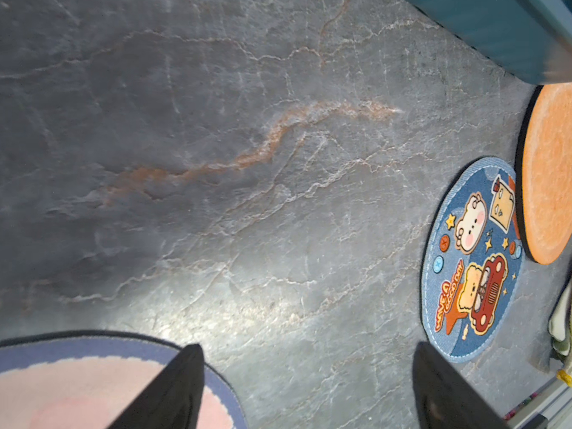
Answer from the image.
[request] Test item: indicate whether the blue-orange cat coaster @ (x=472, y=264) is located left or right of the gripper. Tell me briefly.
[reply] I'd say right.
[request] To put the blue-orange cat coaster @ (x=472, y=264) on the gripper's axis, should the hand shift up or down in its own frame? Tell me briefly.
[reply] The gripper should go down.
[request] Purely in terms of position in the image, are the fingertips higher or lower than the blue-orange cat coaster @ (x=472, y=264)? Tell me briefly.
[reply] The fingertips are lower in the image.
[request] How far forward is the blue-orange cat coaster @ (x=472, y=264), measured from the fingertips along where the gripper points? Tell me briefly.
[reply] Estimated 146 mm.
